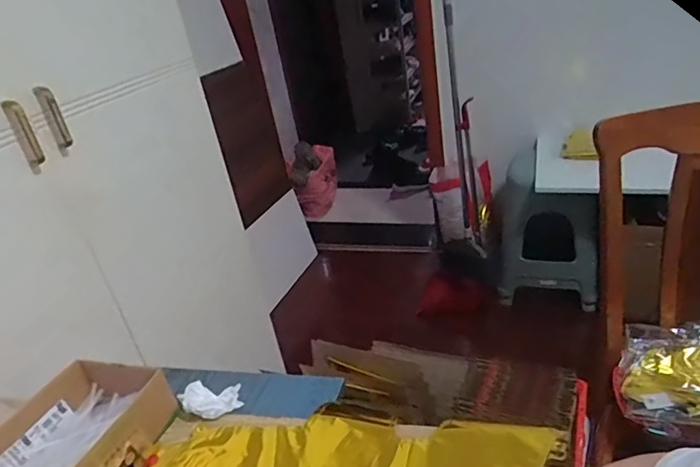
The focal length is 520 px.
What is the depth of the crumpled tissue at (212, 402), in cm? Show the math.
Edge pixels: (177, 398), (243, 403)
Physical span ≈ 8.2 cm
Span in pixels = √((243 - 177)² + (403 - 398)²) = 66 px
Distance from the camera = focal length × physical span / span in pixels = 520 × 8.2 / 66 = 64.6 cm
